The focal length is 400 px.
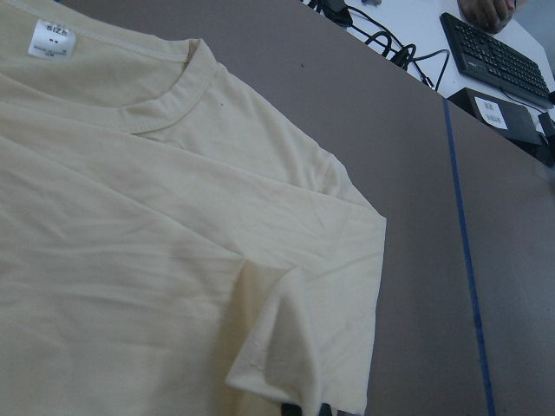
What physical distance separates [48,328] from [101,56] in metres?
0.16

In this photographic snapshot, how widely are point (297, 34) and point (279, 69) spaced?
0.179 ft

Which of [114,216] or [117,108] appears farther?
[117,108]

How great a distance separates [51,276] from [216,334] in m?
0.09

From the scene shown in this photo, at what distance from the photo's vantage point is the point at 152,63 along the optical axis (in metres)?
0.26

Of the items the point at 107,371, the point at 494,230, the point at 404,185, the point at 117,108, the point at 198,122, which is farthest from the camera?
the point at 494,230

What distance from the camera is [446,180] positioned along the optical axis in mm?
430

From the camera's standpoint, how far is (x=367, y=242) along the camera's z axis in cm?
31.6

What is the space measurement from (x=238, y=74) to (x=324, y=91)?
3.55 inches

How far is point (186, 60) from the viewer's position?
0.28m

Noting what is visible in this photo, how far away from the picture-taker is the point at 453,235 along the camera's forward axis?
402 millimetres

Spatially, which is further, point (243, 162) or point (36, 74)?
point (243, 162)

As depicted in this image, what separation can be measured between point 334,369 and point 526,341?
0.28 m

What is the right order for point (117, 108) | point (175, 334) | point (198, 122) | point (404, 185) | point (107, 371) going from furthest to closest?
1. point (404, 185)
2. point (198, 122)
3. point (117, 108)
4. point (175, 334)
5. point (107, 371)

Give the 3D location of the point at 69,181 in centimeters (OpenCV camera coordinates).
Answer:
(-10.7, -1.5, 20.8)

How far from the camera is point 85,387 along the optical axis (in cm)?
17.6

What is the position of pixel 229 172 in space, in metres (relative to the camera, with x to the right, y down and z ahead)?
(-0.032, -0.026, 0.269)

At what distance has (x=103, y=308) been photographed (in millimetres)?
194

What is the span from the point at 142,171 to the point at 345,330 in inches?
6.58

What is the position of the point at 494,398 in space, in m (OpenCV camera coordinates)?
(0.191, 0.166, 0.353)

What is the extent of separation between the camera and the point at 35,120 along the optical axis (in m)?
0.21

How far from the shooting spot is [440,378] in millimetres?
321

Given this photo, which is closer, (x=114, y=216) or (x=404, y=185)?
(x=114, y=216)
